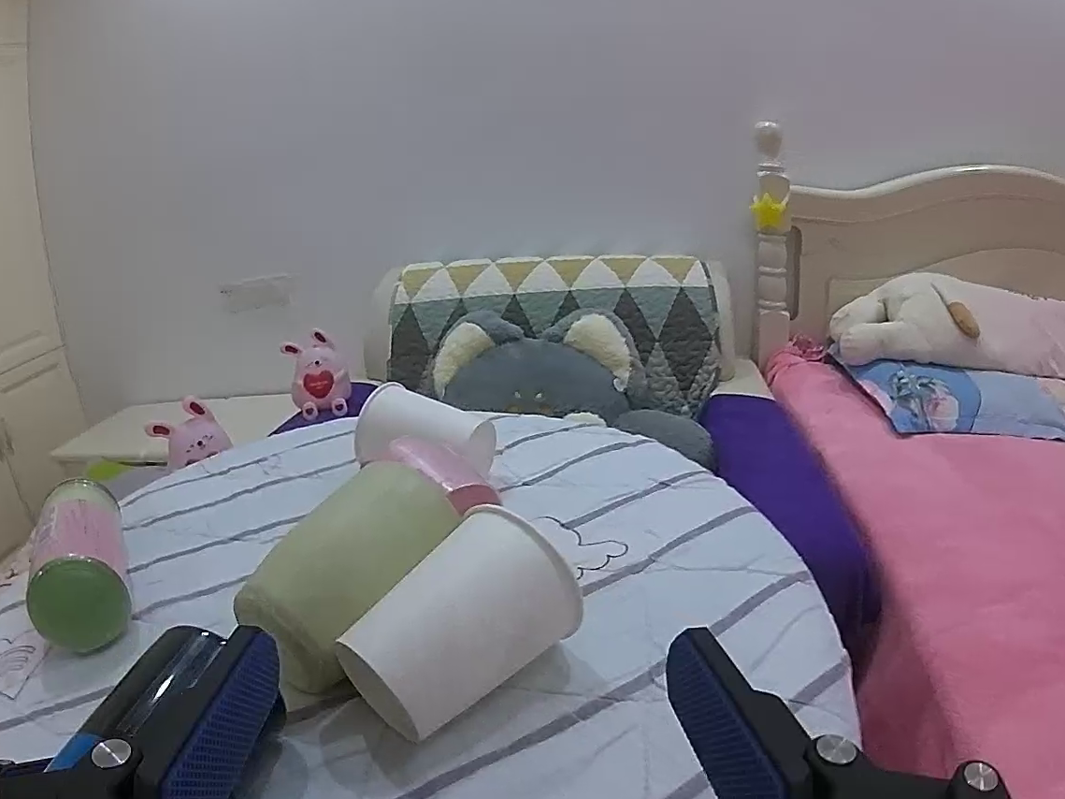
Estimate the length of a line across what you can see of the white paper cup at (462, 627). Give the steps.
Actual size ≈ 5.9 cm
Opposite edges: (409, 572), (510, 676)
Size in the image = √((510 - 409)² + (676 - 572)²) = 145 px
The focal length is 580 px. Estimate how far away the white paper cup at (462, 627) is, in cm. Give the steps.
Depth = focal length × actual size / size in the image = 580 × 5.9 / 145 = 23.6 cm
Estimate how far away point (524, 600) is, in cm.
22.3
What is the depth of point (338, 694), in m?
0.247
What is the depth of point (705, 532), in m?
0.331
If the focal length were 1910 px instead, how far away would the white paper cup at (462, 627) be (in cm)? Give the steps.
Depth = focal length × actual size / size in the image = 1910 × 5.9 / 145 = 77.7 cm
